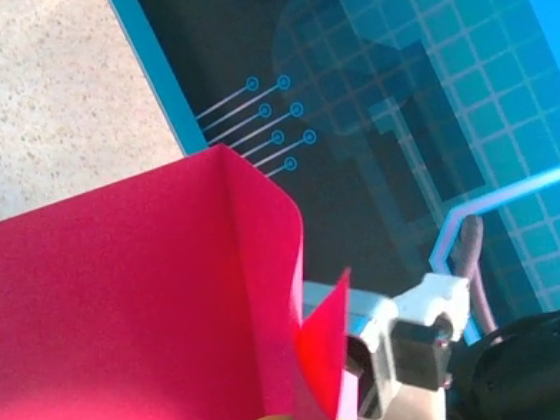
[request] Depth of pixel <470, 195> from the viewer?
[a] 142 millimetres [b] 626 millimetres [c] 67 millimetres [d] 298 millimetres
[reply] b
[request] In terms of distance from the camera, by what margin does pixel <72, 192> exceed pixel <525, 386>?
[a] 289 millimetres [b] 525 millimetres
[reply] a
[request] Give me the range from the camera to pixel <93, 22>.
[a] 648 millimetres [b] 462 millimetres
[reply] a
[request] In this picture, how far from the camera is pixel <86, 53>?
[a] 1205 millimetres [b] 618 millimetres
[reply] b
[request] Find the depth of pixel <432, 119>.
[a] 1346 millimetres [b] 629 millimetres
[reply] b
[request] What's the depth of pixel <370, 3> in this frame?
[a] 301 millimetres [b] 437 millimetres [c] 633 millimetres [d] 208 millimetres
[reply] c
